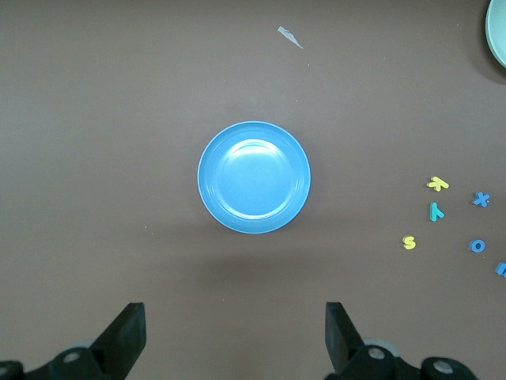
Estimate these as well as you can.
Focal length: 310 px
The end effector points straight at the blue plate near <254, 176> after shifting 0.3 inches to the right and 2.3 inches up.
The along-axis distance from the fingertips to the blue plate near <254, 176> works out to 15.5 inches.
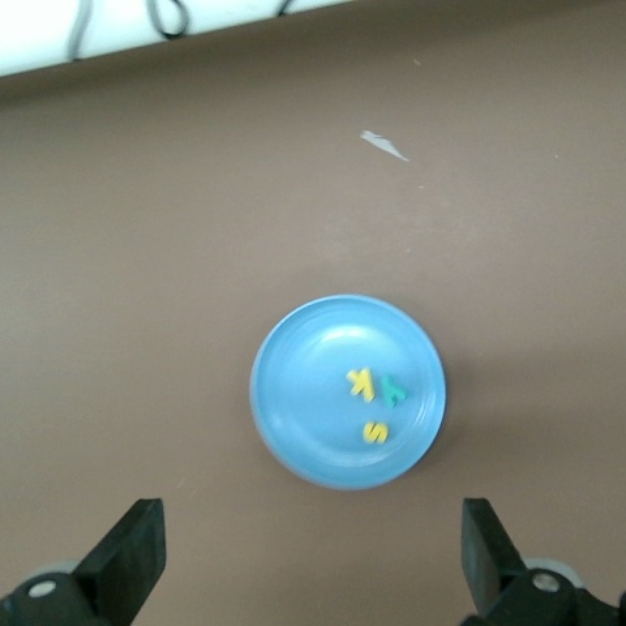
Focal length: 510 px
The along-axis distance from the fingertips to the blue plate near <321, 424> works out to 14.2 inches.
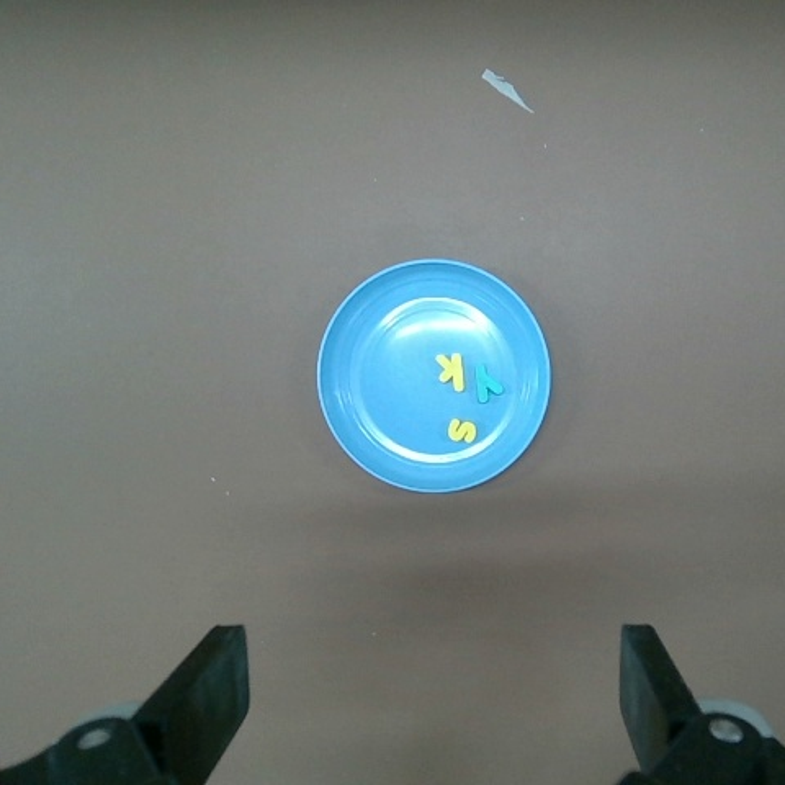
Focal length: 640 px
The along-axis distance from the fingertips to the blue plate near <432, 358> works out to 15.5 inches.
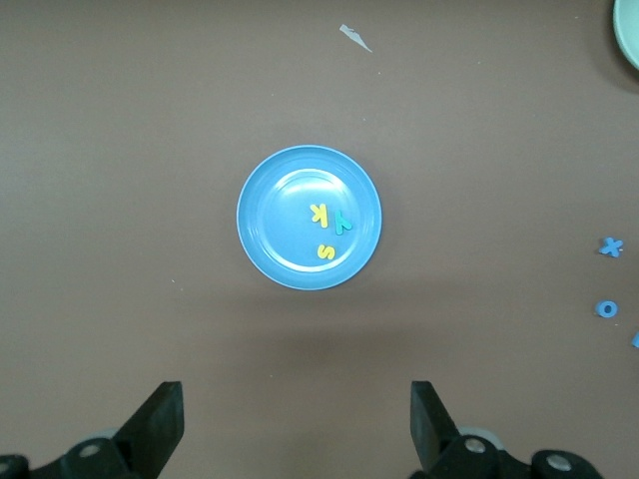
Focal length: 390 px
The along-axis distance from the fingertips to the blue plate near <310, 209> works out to 15.1 inches.
